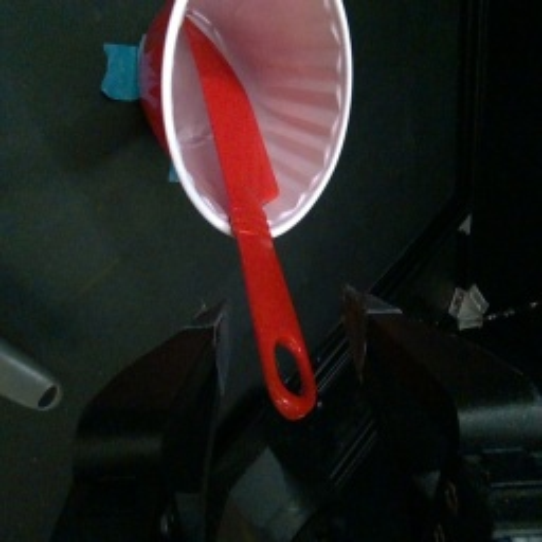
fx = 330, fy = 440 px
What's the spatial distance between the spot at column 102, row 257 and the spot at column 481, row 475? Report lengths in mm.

About 236 millimetres

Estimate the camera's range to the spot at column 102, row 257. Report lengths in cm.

About 23.5 centimetres

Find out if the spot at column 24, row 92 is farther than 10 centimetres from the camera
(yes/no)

Yes

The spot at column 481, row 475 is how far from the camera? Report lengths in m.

About 0.070 metres

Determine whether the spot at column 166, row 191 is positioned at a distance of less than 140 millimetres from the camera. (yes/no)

No

